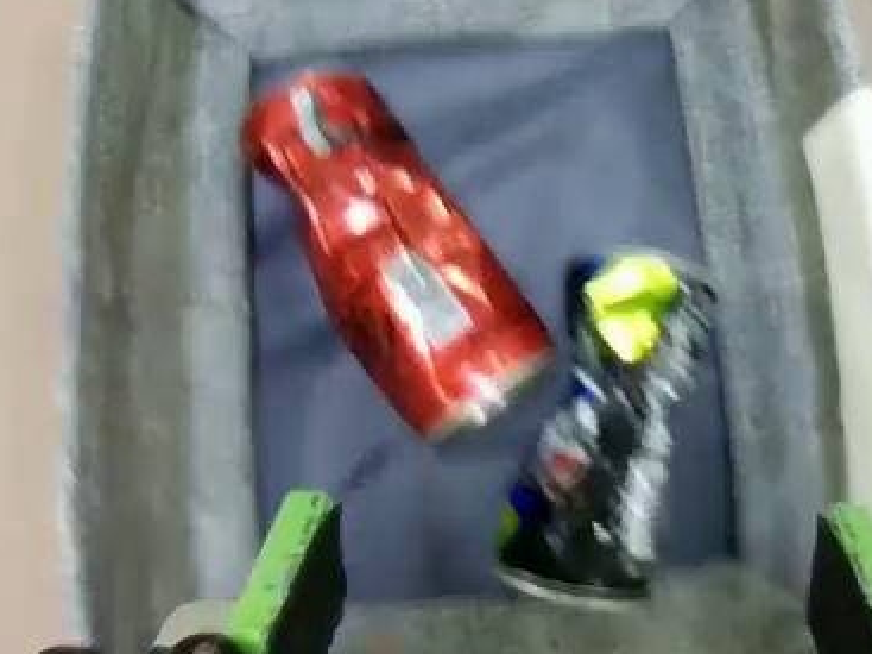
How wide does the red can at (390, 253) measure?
50 mm
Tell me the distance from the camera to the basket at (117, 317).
231 mm
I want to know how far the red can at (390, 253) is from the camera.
255 mm
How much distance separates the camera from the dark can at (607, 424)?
246 mm
